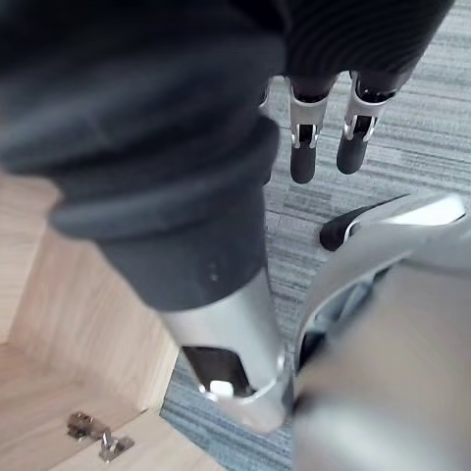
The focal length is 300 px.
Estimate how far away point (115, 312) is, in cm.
58.3
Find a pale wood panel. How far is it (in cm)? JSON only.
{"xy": [20, 324], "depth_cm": 62.4}
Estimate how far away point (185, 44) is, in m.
0.040
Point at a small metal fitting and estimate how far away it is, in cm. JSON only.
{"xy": [89, 431], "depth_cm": 45.1}
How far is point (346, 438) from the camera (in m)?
0.061
